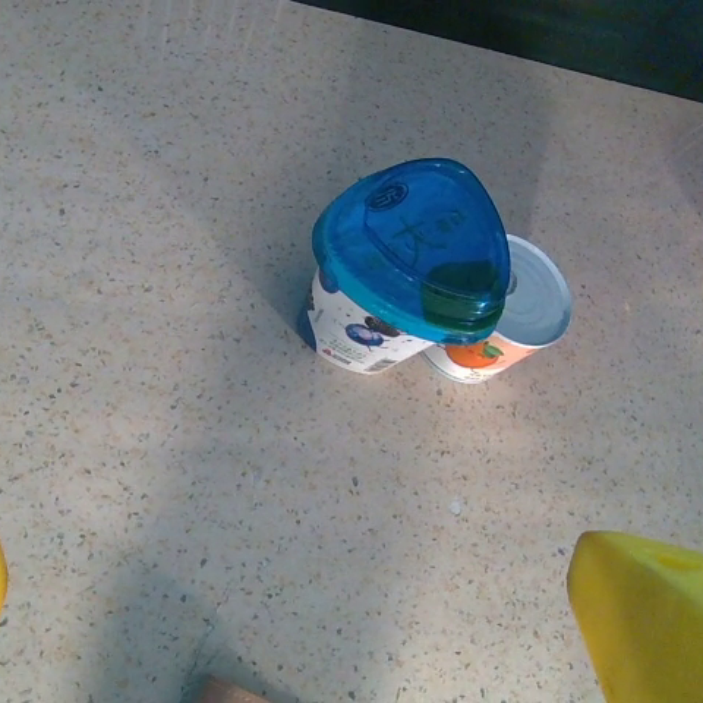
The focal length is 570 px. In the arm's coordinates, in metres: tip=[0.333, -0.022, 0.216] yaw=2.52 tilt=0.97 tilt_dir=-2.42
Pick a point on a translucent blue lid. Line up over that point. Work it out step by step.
Translucent blue lid: at (412, 248)
Spot straight below the gripper: (157, 605)
Gap right in the picture ≈ 0.088 m
Gap up in the picture ≈ 0.145 m
Picture right, in the arm's axes = (cos(yaw), sin(yaw)) = (cos(2.52), sin(2.52)) = (-0.813, 0.582)
Picture up, in the arm's axes = (-sin(yaw), cos(yaw)) = (-0.582, -0.813)
Move = gap right * picture right + gap up * picture up = 0.088 * (-0.813, 0.582) + 0.145 * (-0.582, -0.813) = (-0.156, -0.067) m
New position = tip + move = (0.333, -0.022) + (-0.156, -0.067) = (0.177, -0.089) m
Length of the move = sqrt((-0.156)^2 + (-0.067)^2) = 0.170 m
Already lined up (within 0.02 m)? 0.170 >= 0.02, so no
